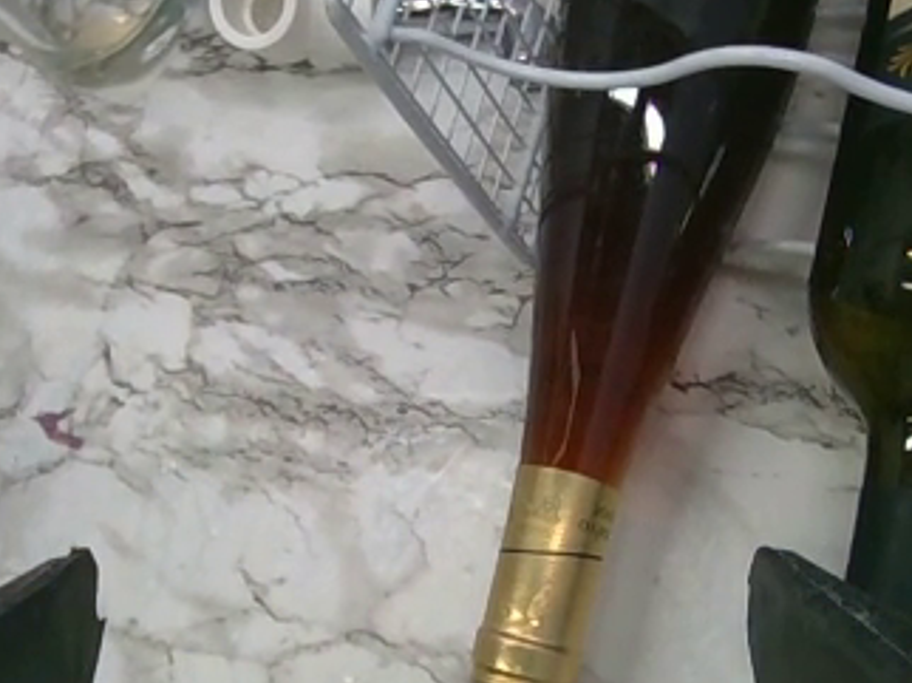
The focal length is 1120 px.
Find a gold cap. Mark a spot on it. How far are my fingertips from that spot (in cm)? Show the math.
Where the fingertips would meet: at (418, 582), depth: about 14.9 cm
Gold cap: at (556, 534), depth: about 29.9 cm
Ahead = object depth - fingertip depth = 29.9 - 14.9 = 15.0 cm
Right of the fingertips: about 3.1 cm
Down from the fingertips: about 0.7 cm
Straight-line distance = sqrt(ahead^2 + right^2 + down^2) = sqrt(15.0^2 + 3.1^2 + 0.7^2) = 15.3 cm
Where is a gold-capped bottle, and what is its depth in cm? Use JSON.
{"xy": [652, 171], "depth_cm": 30.0}
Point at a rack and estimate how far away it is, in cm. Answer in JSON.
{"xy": [443, 1], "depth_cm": 39.7}
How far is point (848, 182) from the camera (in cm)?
28.7
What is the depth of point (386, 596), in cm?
36.4
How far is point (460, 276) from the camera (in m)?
0.387
